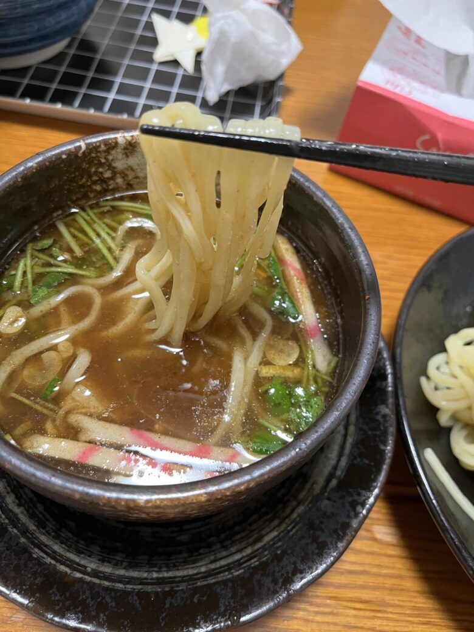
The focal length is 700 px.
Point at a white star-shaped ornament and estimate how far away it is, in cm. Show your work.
Location: (177, 42)
Edges: (152, 17), (194, 59)
Size in pixels = sqrt((194 - 152)^2 + (59 - 17)^2) = 59 px
Actual size: about 3.0 cm
Depth = focal length * actual size / size in pixels = 700 * 3.0 / 59 = 35.6 cm
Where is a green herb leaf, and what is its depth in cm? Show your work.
Location: (293, 405)
Edges: (266, 390), (317, 417)
Size in pixels = sqrt((317 - 266)^2 + (417 - 390)^2) = 58 px
Actual size: about 1.7 cm
Depth = focal length * actual size / size in pixels = 700 * 1.7 / 58 = 20.5 cm
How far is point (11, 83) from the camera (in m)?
0.318
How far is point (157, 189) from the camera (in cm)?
18.6
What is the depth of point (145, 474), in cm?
19.3
